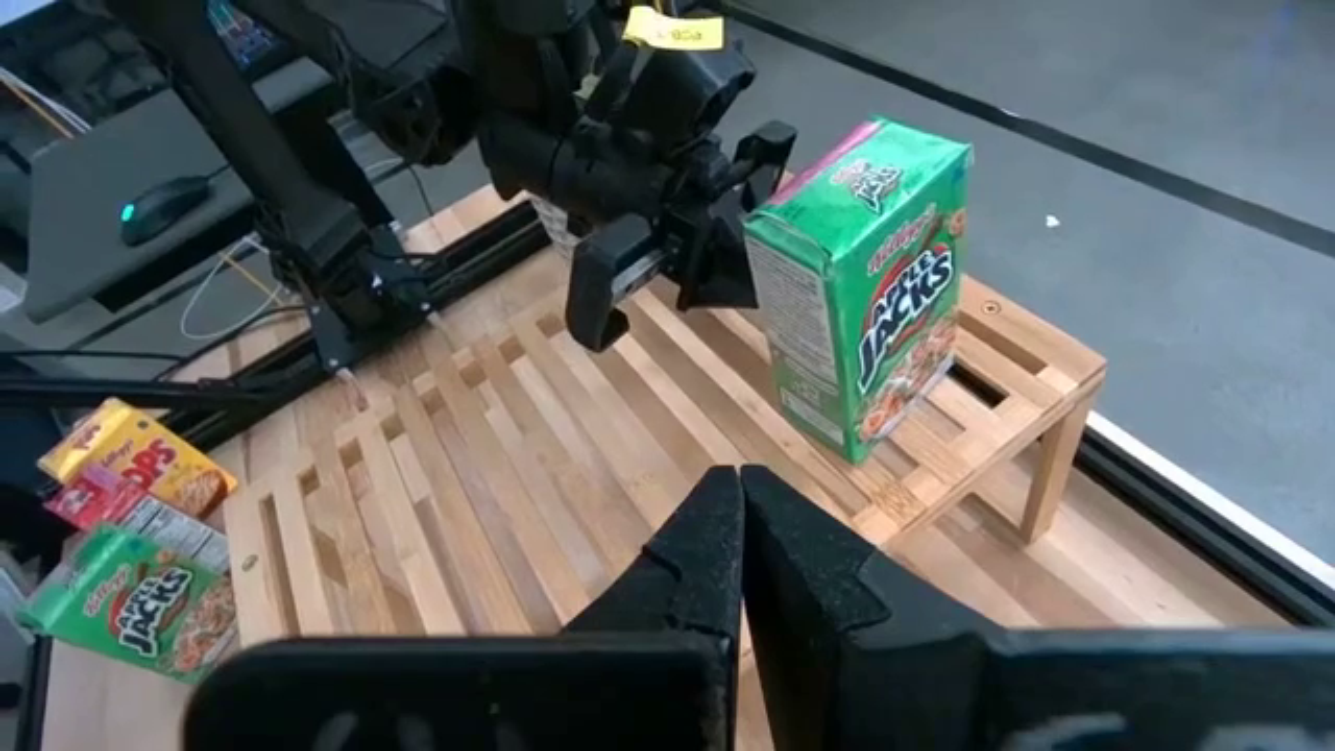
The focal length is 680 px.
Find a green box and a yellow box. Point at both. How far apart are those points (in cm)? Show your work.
Green box: at (856, 236), depth ≈ 21.7 cm
Yellow box: at (117, 439), depth ≈ 55.4 cm
Difference in the image plane ≈ 53.3 cm
Depth difference = 55.4 - 21.7 = 33.7 cm
Straight-line distance = √(difference in the image plane² + depth difference²) = √(53.3² + 33.7²) = 63.1 cm
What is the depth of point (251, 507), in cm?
37.9
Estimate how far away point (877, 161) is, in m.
0.233
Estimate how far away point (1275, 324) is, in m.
1.406
